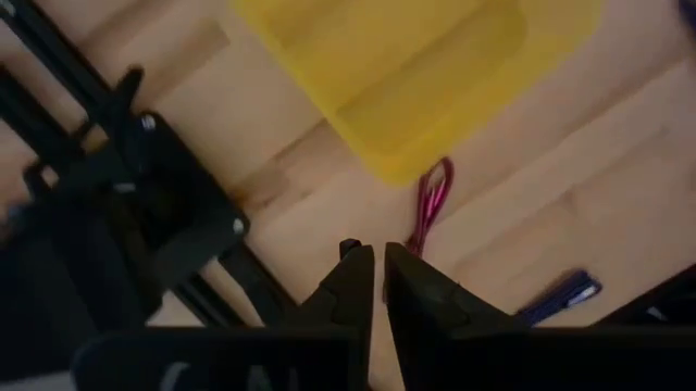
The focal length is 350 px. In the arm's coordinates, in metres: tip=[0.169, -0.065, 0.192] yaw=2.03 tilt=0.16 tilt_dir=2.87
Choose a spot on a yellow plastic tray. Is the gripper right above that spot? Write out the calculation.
Yellow plastic tray: pixel (409, 66)
Spot straight below the gripper: (338, 165)
Offset right in the picture ≈ 0.061 m
Offset up in the picture ≈ 0.085 m
Picture right, in the arm's axes = (cos(yaw), sin(yaw)) = (cos(2.03), sin(2.03)) = (-0.443, 0.896)
Picture up, in the arm's axes = (-sin(yaw), cos(yaw)) = (-0.896, -0.443)
Move = offset right × picture right + offset up × picture up = 0.061 × (-0.443, 0.896) + 0.085 × (-0.896, -0.443) = (-0.103, 0.017) m
Target = tip + move = (0.169, -0.065) + (-0.103, 0.017) = (0.066, -0.048) m
Distance to move = √((-0.103)² + 0.017²) = 0.104 m
Lined up (within 0.02 m)? 0.104 ≥ 0.02, so no
